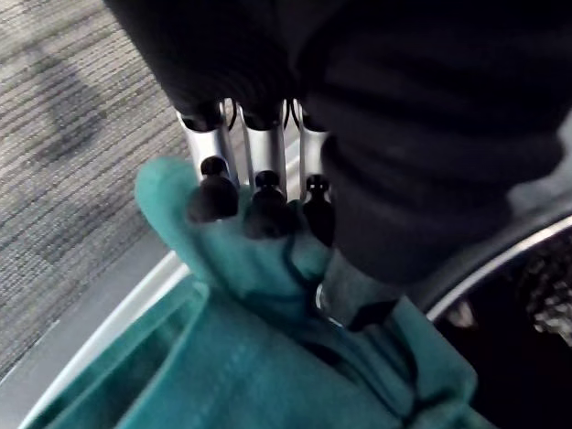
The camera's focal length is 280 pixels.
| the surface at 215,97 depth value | 8.8 centimetres |
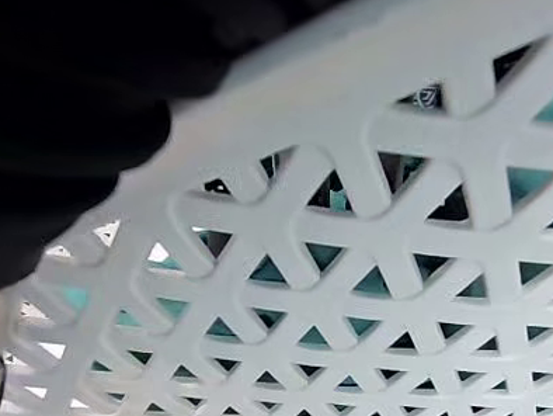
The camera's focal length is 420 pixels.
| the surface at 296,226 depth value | 6.5 centimetres |
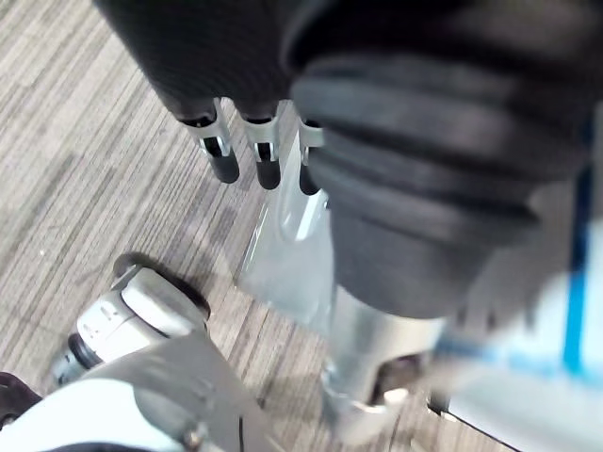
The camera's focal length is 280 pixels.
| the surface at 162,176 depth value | 55.8 centimetres |
